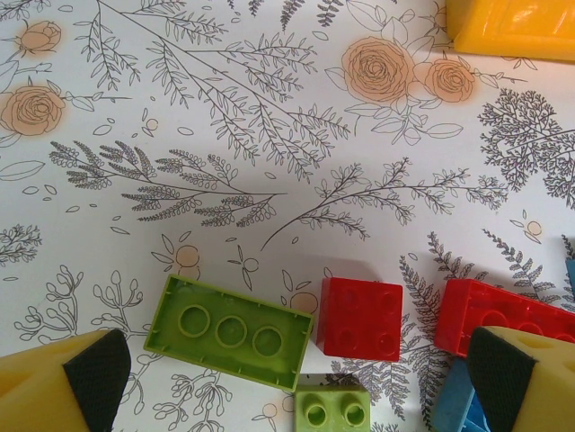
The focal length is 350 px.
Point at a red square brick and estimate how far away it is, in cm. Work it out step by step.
Location: (361, 317)
Opposite edges: (356, 358), (364, 281)
Span in pixels = √((364 - 356)² + (358 - 281)²) = 77 px
True span ≈ 3.1 cm
Distance = focal length × true span / span in pixels = 350 × 3.1 / 77 = 14.1 cm
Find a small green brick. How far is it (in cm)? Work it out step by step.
Location: (331, 409)
Opposite edges: (294, 408), (370, 408)
Span in pixels = 370 - 294 = 76 px
True span ≈ 3.2 cm
Distance = focal length × true span / span in pixels = 350 × 3.2 / 76 = 14.7 cm
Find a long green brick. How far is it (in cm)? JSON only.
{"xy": [229, 331], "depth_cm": 14.7}
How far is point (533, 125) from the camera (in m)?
0.191
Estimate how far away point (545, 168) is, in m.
0.187
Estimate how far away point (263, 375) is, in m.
0.146
